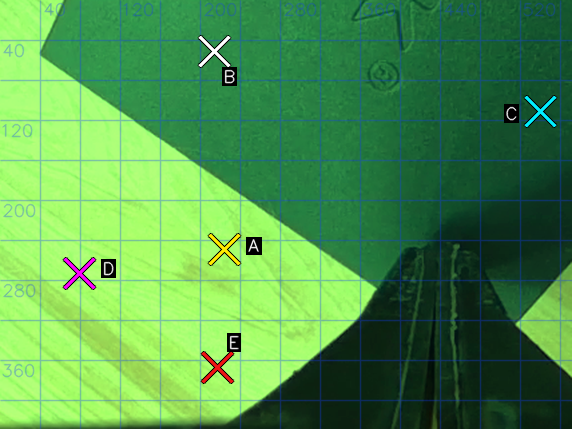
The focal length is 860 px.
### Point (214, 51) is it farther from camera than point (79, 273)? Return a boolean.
False

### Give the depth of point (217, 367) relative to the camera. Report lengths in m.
Approx. 0.217 meters

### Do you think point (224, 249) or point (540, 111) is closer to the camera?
Point (540, 111)

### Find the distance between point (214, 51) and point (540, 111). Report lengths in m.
Approx. 0.056 meters

